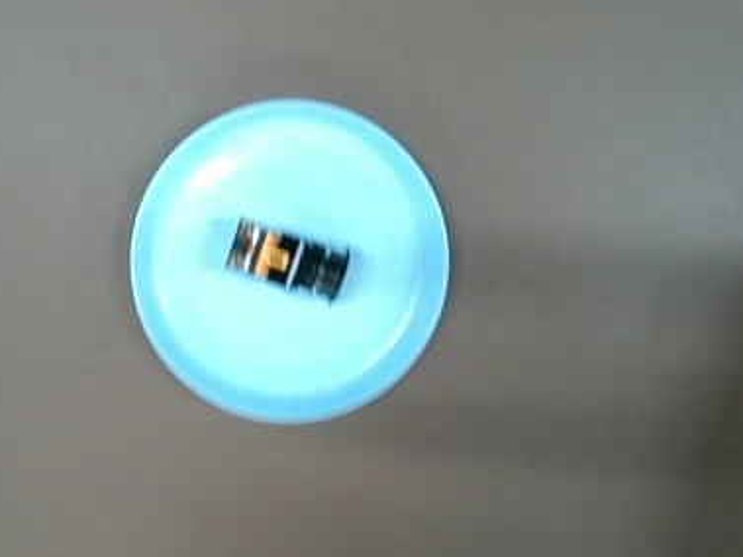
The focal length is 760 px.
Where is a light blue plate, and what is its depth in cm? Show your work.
Position in the image: (310, 171)
Opposite edges: (290, 101), (290, 422)
Apparent size = 422 - 101 = 321 px
True size ≈ 19.0 cm
Distance from the camera = focal length · true size / apparent size = 760 · 19.0 / 321 = 45.0 cm
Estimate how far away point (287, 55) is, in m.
0.434
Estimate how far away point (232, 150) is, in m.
0.438
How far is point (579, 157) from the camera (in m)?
0.444
